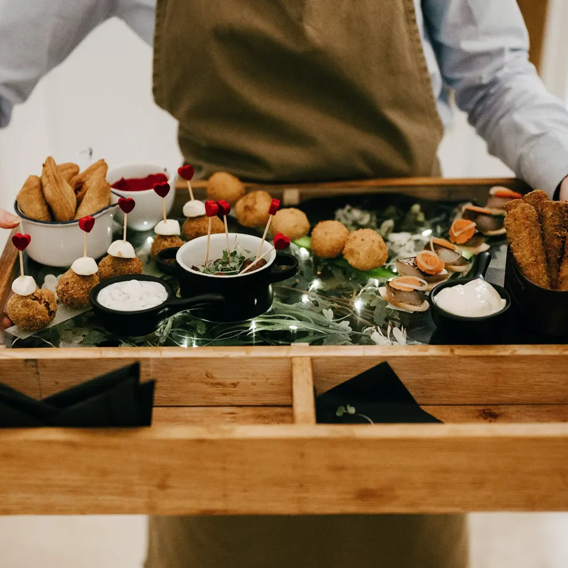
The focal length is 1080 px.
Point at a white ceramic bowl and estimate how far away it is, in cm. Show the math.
Position in the image: (67, 238)
Edges: (28, 245), (111, 232)
Span in the image = √((111 - 28)² + (245 - 232)²) = 84 px
Actual span ≈ 9.0 cm
Depth = focal length · actual span / span in the image = 1080 · 9.0 / 84 = 115.7 cm
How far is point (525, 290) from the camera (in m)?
1.005
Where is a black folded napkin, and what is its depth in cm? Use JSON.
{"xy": [50, 410], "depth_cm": 88.7}
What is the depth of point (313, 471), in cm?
88.7
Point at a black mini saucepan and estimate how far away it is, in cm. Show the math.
Position in the image: (234, 286)
Edges: (156, 264), (294, 274)
Span in the image = √((294 - 156)² + (274 - 264)²) = 138 px
Actual span ≈ 13.5 cm
Depth = focal length · actual span / span in the image = 1080 · 13.5 / 138 = 105.7 cm
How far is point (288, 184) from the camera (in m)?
1.340
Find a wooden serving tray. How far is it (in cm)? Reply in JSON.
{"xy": [303, 461], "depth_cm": 88.4}
